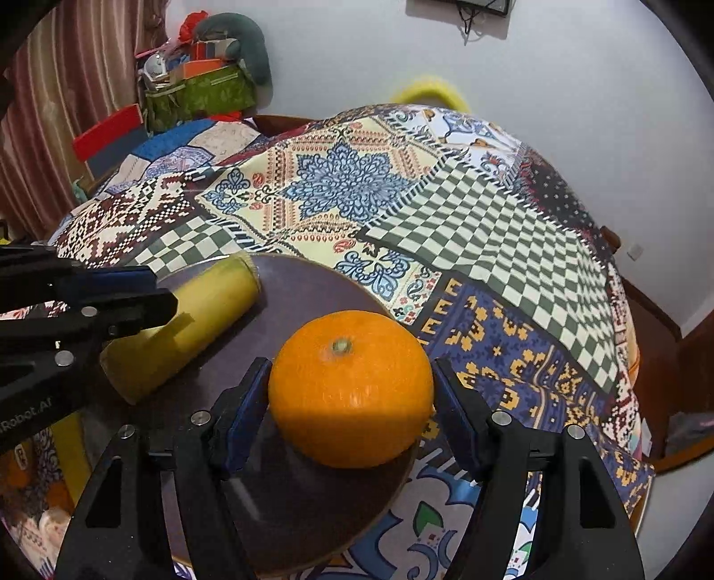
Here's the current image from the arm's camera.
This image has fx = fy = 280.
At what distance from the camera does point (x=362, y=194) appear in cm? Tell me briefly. Depth: 25.8 cm.
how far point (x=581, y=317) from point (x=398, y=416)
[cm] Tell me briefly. ~20.9 cm
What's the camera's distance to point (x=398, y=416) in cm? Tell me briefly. 8.5 cm.
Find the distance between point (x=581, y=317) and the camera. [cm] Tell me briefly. Close to 17.7 cm.
